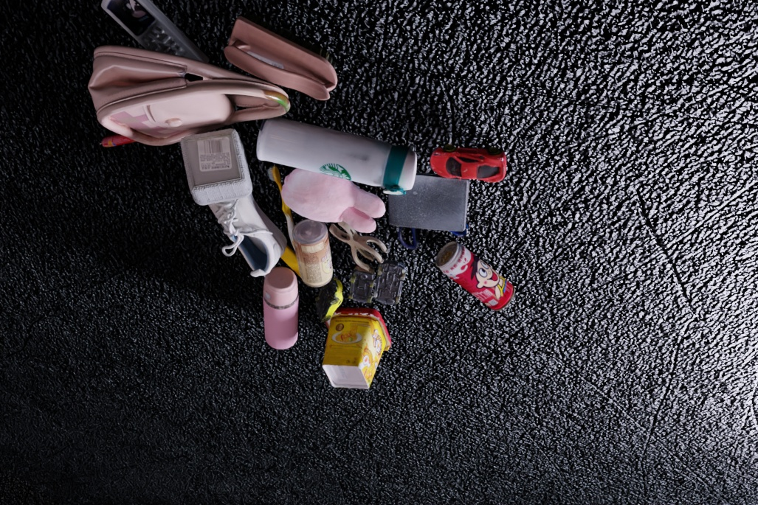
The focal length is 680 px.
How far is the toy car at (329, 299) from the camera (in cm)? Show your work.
Edge pixels: (341, 282), (317, 315)
Real size parallel to the image plane ≈ 7.5 cm
Size in pixels = √((341 − 317)² + (315 − 282)²) = 41 px
Depth = focal length × real size / size in pixels = 680 × 7.5 / 41 = 124.4 cm
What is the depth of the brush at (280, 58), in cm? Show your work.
Edge pixels: (229, 37), (334, 88)
Real size parallel to the image plane ≈ 14.8 cm
Size in pixels = √((334 − 229)² + (88 − 37)²) = 117 px
Depth = focal length × real size / size in pixels = 680 × 14.8 / 117 = 86.0 cm
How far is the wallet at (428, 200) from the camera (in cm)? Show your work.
Edge pixels: (387, 203), (467, 203)
Real size parallel to the image plane ≈ 12.0 cm
Size in pixels = 467 − 387 = 80 px
Depth = focal length × real size / size in pixels = 680 × 12.0 / 80 = 102.0 cm
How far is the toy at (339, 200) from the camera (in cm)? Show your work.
Edge pixels: (282, 186), (385, 213)
Real size parallel to the image plane ≈ 16.3 cm
Size in pixels = √((385 − 282)² + (213 − 186)²) = 106 px
Depth = focal length × real size / size in pixels = 680 × 16.3 / 106 = 104.6 cm
